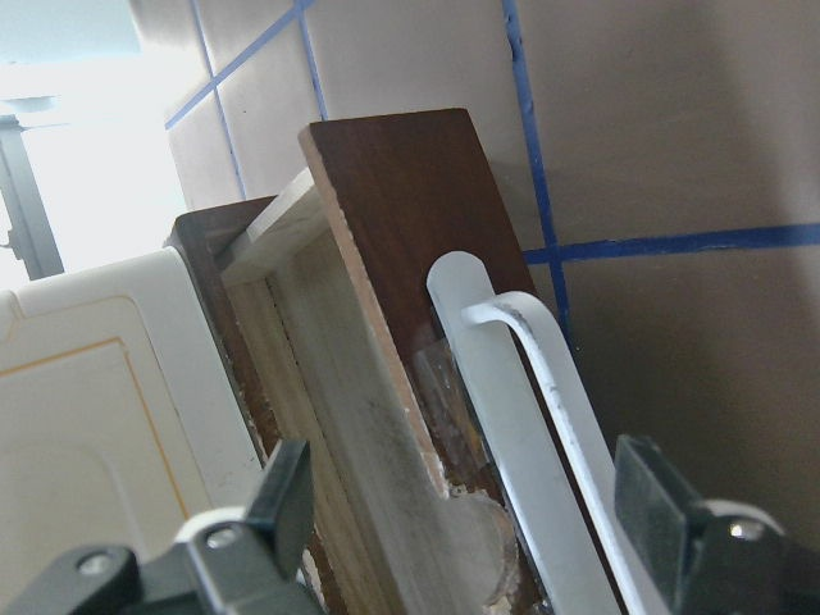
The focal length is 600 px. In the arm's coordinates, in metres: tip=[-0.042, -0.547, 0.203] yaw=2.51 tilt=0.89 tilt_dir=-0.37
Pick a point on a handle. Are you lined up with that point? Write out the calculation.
Handle: at (513, 386)
Going straight down, the gripper lands at: (789, 271)
Offset right in the picture: about -0.034 m
Offset up in the picture: about -0.019 m
Picture right, in the arm's axes = (cos(yaw), sin(yaw)) = (cos(2.51), sin(2.51)) = (-0.807, 0.590)
Picture up, in the arm's axes = (-sin(yaw), cos(yaw)) = (-0.590, -0.807)
Move = offset right * picture right + offset up * picture up = -0.034 * (-0.807, 0.590) + (-0.019) * (-0.590, -0.807) = (0.039, -0.005) m
New position = tip + move = (-0.042, -0.547) + (0.039, -0.005) = (-0.003, -0.552) m
Length of the move = sqrt(0.039^2 + (-0.005)^2) = 0.039 m
Lined up (within 0.02 m)? 0.039 >= 0.02, so no
